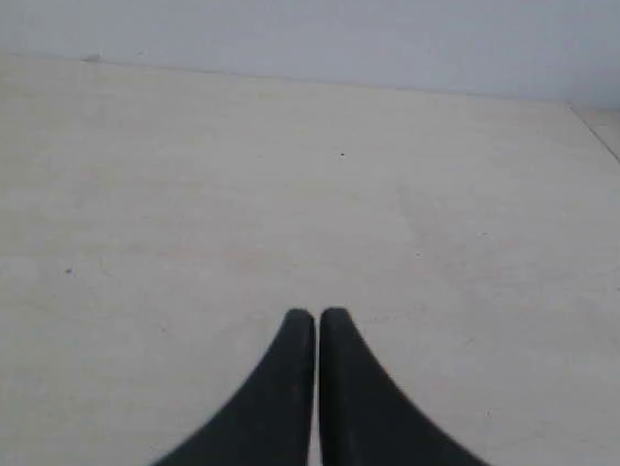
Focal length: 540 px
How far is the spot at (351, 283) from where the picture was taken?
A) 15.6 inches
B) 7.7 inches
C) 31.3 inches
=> A) 15.6 inches
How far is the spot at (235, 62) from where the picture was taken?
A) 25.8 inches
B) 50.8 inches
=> A) 25.8 inches
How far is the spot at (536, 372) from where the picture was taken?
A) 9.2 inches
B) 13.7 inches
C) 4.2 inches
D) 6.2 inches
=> B) 13.7 inches
